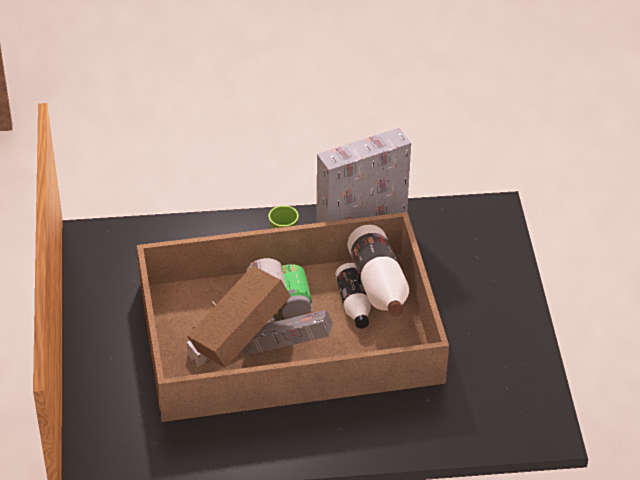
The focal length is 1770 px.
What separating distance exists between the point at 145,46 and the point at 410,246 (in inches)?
91.58

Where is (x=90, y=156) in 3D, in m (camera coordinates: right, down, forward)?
(-0.721, -0.262, 5.557)

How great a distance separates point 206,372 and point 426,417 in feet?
1.556

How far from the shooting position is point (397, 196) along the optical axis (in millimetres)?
3943

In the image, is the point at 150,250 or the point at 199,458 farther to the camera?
the point at 150,250

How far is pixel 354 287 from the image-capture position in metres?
3.832

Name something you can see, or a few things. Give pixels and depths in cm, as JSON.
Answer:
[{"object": "box", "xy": [239, 316], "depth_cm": 363.0}]

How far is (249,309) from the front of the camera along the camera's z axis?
11.920 feet

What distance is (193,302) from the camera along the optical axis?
3875 mm

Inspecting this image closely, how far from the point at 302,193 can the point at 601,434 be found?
1244 mm

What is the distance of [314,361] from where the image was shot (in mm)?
3603

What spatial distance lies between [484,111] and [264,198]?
0.816 meters

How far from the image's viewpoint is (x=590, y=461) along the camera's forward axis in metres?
4.722

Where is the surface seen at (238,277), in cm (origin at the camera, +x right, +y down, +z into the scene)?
(-18.1, 8.3, 393.0)

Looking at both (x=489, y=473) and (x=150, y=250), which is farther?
(x=150, y=250)

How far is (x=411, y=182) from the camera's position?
5.486 meters

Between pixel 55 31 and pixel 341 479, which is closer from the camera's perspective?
pixel 341 479

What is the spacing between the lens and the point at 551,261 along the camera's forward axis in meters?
5.249
